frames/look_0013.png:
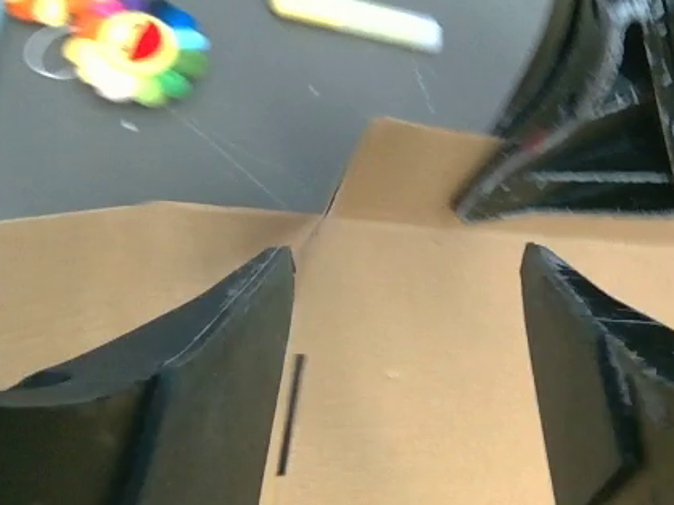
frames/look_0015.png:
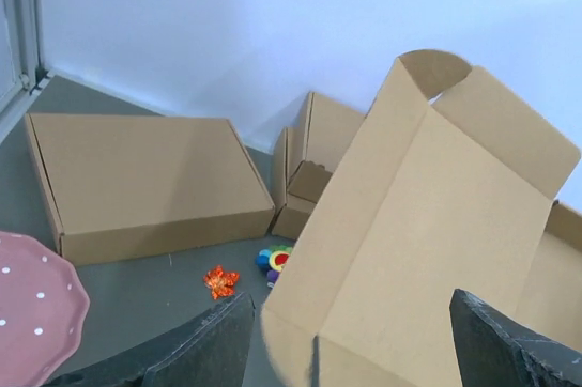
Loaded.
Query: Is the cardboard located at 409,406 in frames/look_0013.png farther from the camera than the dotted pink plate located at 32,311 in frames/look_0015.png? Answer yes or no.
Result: No.
